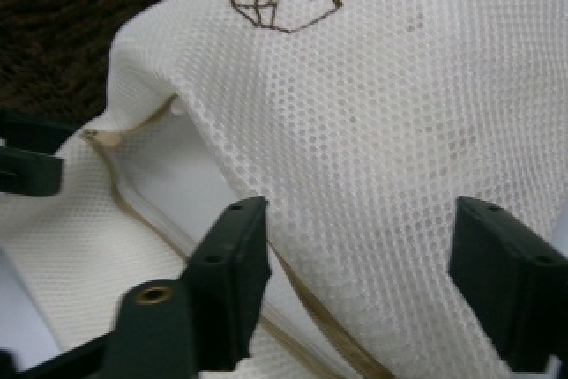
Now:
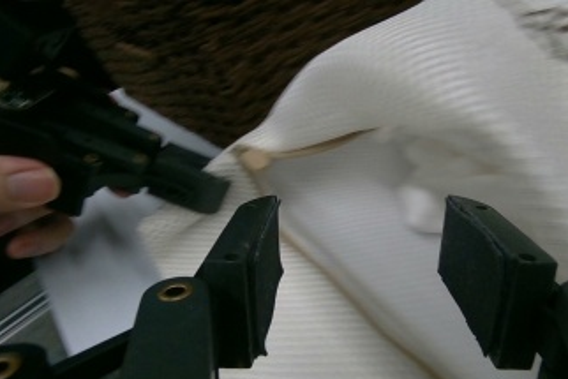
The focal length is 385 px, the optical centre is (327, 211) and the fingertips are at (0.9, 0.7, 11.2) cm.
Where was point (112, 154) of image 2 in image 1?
out of view
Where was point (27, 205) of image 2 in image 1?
out of view
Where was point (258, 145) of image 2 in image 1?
[105, 129]
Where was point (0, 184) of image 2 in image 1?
out of view
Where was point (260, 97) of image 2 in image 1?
[101, 94]
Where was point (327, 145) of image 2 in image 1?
[151, 121]
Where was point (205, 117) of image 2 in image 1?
[63, 118]
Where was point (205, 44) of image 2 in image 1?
[29, 49]
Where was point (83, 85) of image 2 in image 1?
out of view
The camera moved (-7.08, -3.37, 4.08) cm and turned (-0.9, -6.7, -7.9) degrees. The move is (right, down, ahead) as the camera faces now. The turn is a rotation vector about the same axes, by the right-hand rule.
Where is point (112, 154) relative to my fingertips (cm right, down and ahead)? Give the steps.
Same point in image 1: out of view, so can't triangulate
Depth ≈ 18.1 cm
Right of the camera = (x − centre x) × depth / focal length = (112 − 327) × 18.1 / 385 = -10.1 cm
Down from the camera = (y − centre y) × depth / focal length = (154 − 211) × 18.1 / 385 = -2.7 cm
From the fingertips = (right, down, depth) − fingertips = (-10.1, -2.7, 18.1) − (0.9, 0.7, 11.2) = (-11.0, -3.4, 6.9) cm
Would closing now pinch that exact spot? no
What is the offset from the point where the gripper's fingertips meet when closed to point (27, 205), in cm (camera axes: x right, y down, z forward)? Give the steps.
Same point in image 1: out of view, so can't triangulate
Depth ≈ 16.4 cm
Right of the camera = (x − centre x) × depth / focal length = (27 − 327) × 16.4 / 385 = -12.8 cm
Down from the camera = (y − centre y) × depth / focal length = (205 − 211) × 16.4 / 385 = -0.3 cm
From the fingertips = (right, down, depth) − fingertips = (-12.8, -0.3, 16.4) − (0.9, 0.7, 11.2) = (-13.7, -1.0, 5.2) cm
Would closing now pinch that exact spot? no
